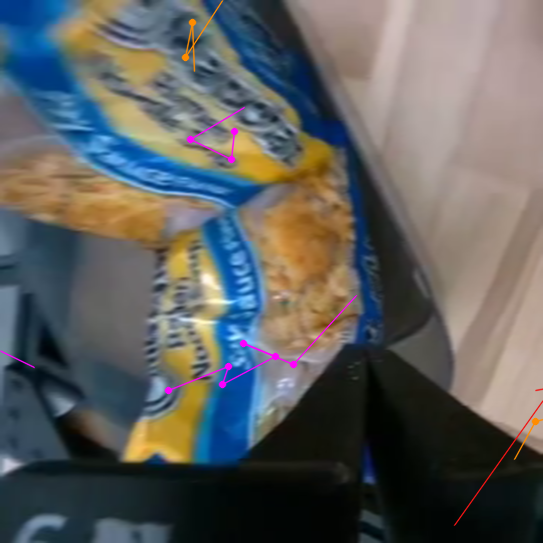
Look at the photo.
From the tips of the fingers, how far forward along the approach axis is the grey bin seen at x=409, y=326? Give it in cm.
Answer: ~11.3 cm
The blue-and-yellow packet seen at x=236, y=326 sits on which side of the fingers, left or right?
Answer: Left
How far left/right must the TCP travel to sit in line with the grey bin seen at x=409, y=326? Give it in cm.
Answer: Right 3.4 cm
